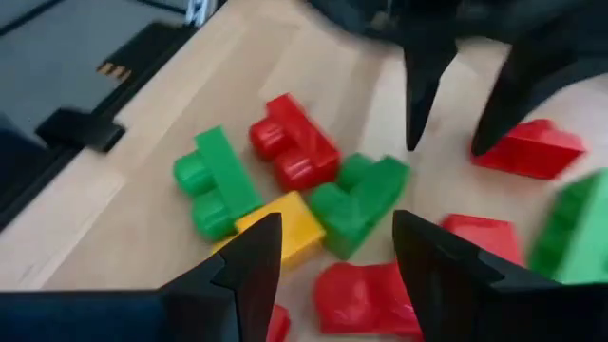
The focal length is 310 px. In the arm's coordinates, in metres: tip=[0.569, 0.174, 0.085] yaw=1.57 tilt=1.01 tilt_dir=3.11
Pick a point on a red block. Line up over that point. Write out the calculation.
Red block: pixel (366, 296)
Where the gripper would land: (322, 275)
Error right in the image: about 0.020 m
Error up in the image: about -0.011 m
Image right, in the arm's axes = (cos(yaw), sin(yaw)) = (cos(1.57), sin(1.57)) = (0.001, 1.000)
Image up, in the arm's axes = (-sin(yaw), cos(yaw)) = (-1.000, 0.001)
Move = error right * image right + error up * image up = 0.020 * (0.001, 1.000) + (-0.011) * (-1.000, 0.001) = (0.011, 0.020) m
New position = tip + move = (0.569, 0.174) + (0.011, 0.020) = (0.580, 0.194) m
Length of the move = sqrt(0.011^2 + 0.020^2) = 0.023 m
Lined up before moving (within 0.02 m)? 0.023 >= 0.02, so no
